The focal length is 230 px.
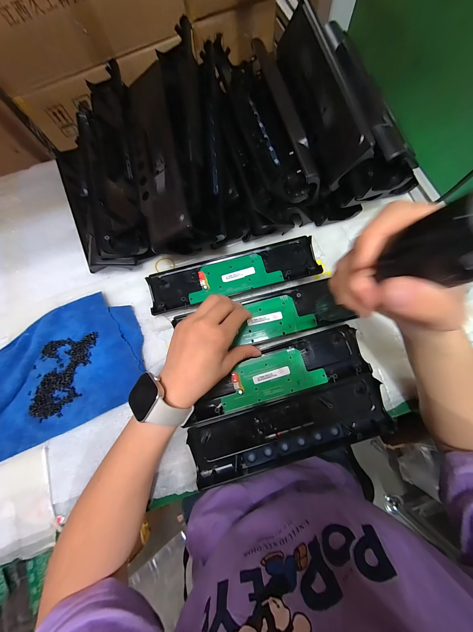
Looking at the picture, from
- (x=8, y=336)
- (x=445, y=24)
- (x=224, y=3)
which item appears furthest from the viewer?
(x=445, y=24)

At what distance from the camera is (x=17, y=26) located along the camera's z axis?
53.7 centimetres

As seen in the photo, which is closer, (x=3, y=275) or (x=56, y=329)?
(x=56, y=329)

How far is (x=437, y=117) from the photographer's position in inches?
35.55

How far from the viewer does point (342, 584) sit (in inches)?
7.30

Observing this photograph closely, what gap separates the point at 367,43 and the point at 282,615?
60.44 inches

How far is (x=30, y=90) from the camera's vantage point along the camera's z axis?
63.8 centimetres

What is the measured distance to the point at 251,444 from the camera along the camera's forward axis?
0.946ft

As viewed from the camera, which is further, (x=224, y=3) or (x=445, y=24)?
(x=445, y=24)

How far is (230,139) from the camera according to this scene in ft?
0.938

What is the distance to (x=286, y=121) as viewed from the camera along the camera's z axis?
29.6 centimetres

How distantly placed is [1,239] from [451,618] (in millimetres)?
701

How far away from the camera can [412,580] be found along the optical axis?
6.89 inches

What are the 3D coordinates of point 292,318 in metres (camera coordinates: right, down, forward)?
(0.078, 0.003, 0.314)

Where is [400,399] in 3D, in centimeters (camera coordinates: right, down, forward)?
(21.5, 10.8, 29.7)

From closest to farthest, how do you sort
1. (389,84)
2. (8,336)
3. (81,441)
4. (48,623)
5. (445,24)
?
(48,623)
(81,441)
(8,336)
(445,24)
(389,84)

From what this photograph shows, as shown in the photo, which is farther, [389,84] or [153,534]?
[389,84]

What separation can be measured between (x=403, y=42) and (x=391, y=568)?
1.464 metres

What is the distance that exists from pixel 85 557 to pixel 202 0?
3.881 ft

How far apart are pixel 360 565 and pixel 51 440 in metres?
0.370

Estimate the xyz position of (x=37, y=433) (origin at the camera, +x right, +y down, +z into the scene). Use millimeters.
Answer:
(-263, 155, 302)

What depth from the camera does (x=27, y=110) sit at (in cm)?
67.2

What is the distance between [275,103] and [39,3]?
27.37 inches
